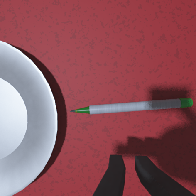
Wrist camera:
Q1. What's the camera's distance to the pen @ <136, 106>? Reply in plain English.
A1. The pen @ <136, 106> sits about 0.178 m away.

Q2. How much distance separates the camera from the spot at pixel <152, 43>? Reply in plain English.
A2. 0.185 m.

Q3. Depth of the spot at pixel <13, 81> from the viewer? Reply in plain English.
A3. Around 0.184 m.

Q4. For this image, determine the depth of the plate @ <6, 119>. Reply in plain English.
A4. Close to 0.189 m.

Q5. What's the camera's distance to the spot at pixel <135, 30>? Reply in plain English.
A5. Close to 0.184 m.

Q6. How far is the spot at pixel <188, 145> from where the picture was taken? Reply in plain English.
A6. 0.190 m or so.

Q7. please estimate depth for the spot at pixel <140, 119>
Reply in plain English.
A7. Roughly 0.189 m.

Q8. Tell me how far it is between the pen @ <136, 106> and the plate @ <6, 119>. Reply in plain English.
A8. I get 0.151 m.

